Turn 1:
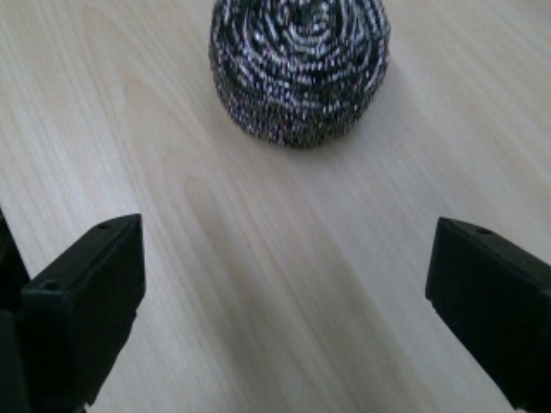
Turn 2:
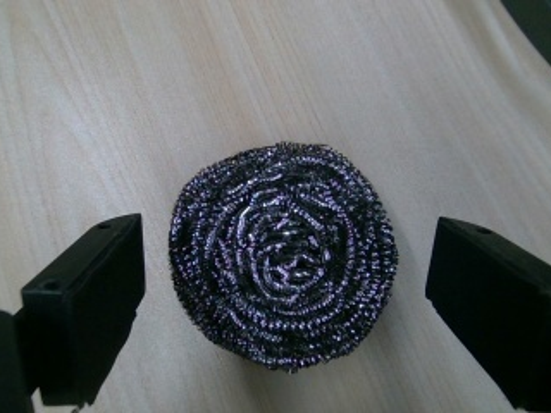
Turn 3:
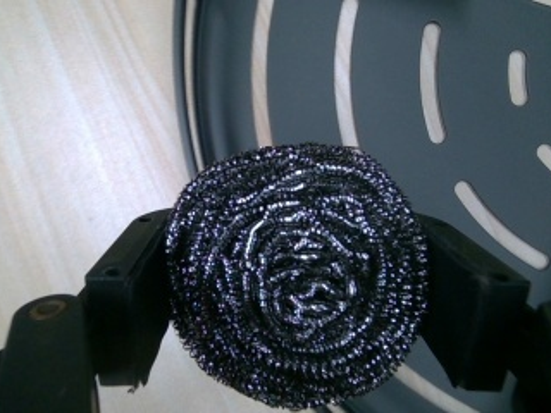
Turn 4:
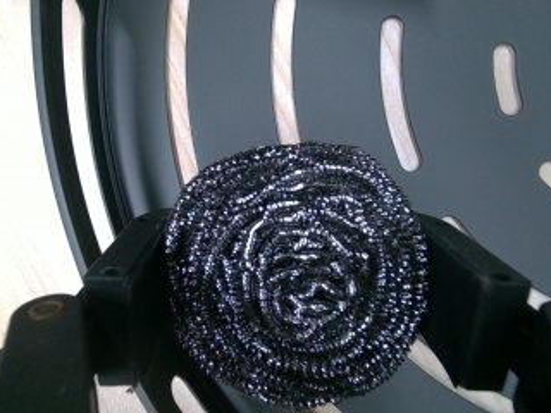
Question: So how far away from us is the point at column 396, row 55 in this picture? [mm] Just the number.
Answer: 141

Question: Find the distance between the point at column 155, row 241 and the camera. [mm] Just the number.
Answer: 77

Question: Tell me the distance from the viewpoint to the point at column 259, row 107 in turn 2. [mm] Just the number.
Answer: 132

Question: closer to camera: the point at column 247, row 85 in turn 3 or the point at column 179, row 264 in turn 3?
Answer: point at column 179, row 264 in turn 3

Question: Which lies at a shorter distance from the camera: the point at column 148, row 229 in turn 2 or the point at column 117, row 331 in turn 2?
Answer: point at column 117, row 331 in turn 2

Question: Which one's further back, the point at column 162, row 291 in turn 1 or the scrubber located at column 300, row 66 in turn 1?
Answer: point at column 162, row 291 in turn 1

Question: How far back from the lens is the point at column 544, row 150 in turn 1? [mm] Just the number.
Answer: 149

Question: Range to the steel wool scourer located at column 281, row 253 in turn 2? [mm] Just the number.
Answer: 90

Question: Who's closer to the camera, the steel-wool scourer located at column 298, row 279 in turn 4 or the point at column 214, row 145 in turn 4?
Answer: steel-wool scourer located at column 298, row 279 in turn 4

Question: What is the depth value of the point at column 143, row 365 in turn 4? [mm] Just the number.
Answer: 68

